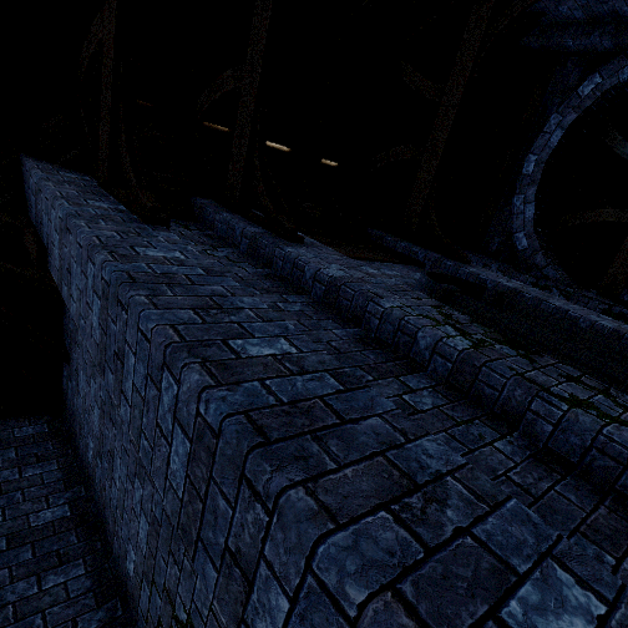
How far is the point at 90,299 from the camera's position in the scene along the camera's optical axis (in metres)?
2.87

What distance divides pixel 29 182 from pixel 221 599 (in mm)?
5360

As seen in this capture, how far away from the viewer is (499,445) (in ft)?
7.33

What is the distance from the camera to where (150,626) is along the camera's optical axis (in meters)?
3.11

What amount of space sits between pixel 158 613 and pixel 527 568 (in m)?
3.01

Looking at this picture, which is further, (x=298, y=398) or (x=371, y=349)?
(x=371, y=349)

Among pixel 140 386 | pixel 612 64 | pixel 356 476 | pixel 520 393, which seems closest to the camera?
pixel 356 476

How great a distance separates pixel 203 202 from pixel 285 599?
18.1ft

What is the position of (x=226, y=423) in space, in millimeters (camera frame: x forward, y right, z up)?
(1391, -307, -386)

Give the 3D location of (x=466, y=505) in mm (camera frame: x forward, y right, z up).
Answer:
(1267, 509, -638)

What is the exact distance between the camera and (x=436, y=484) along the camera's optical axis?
133 centimetres

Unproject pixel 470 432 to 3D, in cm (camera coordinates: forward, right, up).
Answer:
(228, 93, -71)

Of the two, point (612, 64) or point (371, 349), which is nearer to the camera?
point (371, 349)

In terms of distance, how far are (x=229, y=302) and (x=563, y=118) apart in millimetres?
9179

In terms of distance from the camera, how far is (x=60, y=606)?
139 inches

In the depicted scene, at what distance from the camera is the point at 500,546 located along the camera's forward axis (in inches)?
44.6

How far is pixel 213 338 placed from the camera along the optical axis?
195 cm

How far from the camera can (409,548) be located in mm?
1048

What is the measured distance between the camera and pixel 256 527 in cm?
124

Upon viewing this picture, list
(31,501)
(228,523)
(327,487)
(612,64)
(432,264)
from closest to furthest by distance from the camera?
1. (327,487)
2. (228,523)
3. (31,501)
4. (432,264)
5. (612,64)

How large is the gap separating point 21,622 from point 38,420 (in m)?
2.87

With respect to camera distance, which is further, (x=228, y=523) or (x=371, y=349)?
(x=371, y=349)

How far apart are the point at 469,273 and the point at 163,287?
18.5 feet
